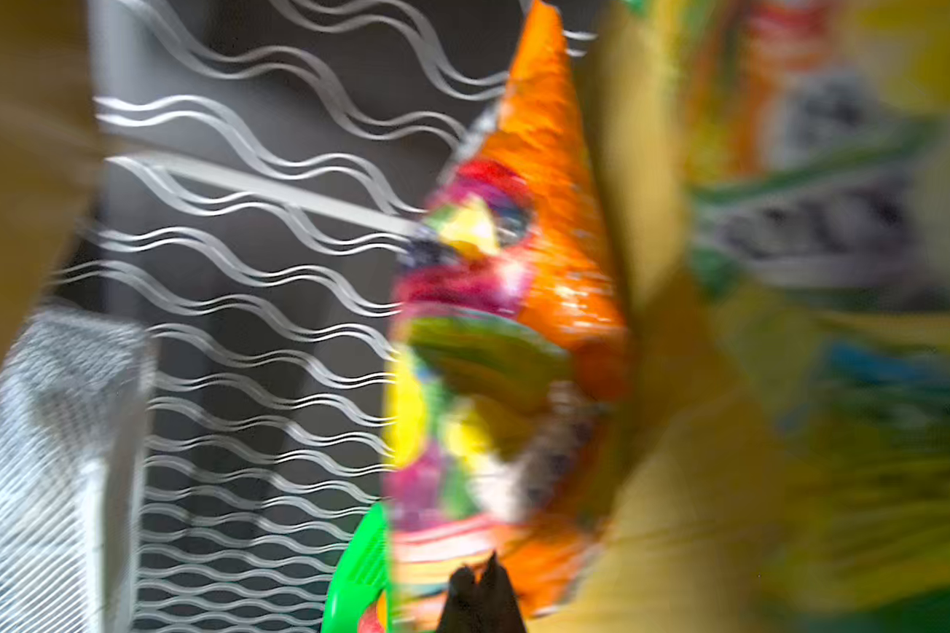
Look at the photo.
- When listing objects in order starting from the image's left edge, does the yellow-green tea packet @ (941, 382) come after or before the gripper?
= after
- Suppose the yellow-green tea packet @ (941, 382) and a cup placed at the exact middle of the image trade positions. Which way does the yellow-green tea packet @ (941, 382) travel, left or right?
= left
